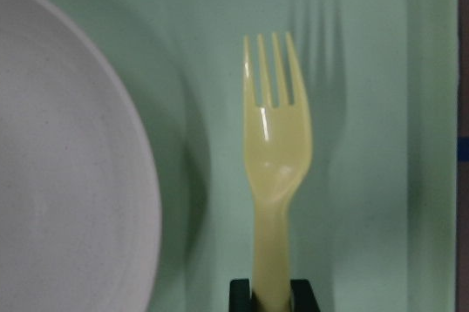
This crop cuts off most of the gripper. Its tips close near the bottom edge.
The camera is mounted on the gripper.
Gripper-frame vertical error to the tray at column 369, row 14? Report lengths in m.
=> Up by 0.116 meters
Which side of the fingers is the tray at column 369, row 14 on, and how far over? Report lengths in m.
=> Right by 0.041 meters
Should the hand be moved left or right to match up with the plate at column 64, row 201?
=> Left
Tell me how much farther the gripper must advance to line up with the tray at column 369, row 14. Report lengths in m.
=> 0.017 meters
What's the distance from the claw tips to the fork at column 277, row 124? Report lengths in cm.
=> 7.2 centimeters
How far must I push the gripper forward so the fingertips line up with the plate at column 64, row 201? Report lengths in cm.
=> 2.4 centimeters
